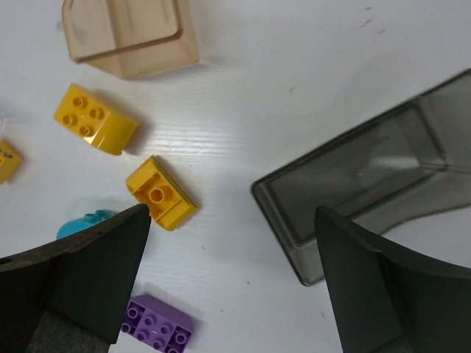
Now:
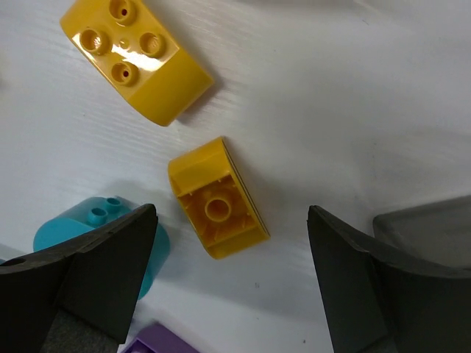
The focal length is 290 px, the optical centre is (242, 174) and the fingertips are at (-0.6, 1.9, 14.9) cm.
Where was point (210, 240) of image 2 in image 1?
[157, 216]
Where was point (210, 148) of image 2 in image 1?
[146, 162]
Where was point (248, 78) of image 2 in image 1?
[162, 119]
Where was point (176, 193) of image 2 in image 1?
[130, 191]
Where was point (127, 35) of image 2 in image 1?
[83, 113]
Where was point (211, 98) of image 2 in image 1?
[143, 136]
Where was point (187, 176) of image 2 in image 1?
[135, 181]
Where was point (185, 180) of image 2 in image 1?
[134, 183]
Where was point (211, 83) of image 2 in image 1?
[135, 125]
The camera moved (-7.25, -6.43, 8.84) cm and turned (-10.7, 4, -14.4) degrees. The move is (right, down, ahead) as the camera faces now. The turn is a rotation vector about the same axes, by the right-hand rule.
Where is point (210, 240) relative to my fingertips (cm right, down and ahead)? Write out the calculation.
Same point in image 1: (157, 216)
Lens distortion: small
Corrected for the turn = (157, 216) rotated by (10.7, -4, 14.4) degrees = (134, 137)
Parallax in y = 137 - 240 = -103 px
Pixels from centre = 137 - 174 = -37 px
Depth = (focal length × move down - pixels from centre × move ahead) / parallax = (290 × (-6.43) - (-37) × 8.84) / (-103) = (-1864.7 - (-327.08)) / (-103) = -1537.62 / (-103) = 14.9 cm
Right of the camera = (x - centre x) × depth / focal length = (210 - 242) × 14.9 / 290 = -1.6 cm
Down from the camera = (y - centre y) × depth / focal length = (240 - 174) × 14.9 / 290 = 3.4 cm
From the fingertips = (right, down, depth) - fingertips = (-1.6, 3.4, 14.9) - (-0.6, 1.9, 14.9) = (-1.0, 1.5, 0.0) cm
Between the fingers? yes
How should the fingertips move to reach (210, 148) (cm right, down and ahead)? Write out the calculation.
Same point in image 1: (146, 162)
Lens distortion: small
Corrected for the turn = (146, 162) rotated by (10.7, -4, 14.4) degrees = (133, 78)
Parallax in x = 133 - 210 = -77 px
Pixels from centre = 133 - 242 = -109 px
Depth = (focal length × move right - pixels from centre × move ahead) / parallax = (290 × (-7.25) - (-109) × 8.84) / (-77) = (-2102.5 - (-963.56)) / (-77) = -1138.94 / (-77) = 14.8 cm
Right of the camera = (x - centre x) × depth / focal length = (210 - 242) × 14.8 / 290 = -1.6 cm
Down from the camera = (y - centre y) × depth / focal length = (148 - 174) × 14.8 / 290 = -1.3 cm
From the fingertips = (right, down, depth) - fingertips = (-1.6, -1.3, 14.8) - (-0.6, 1.9, 14.9) = (-1.0, -3.2, -0.1) cm
Between the fingers? no
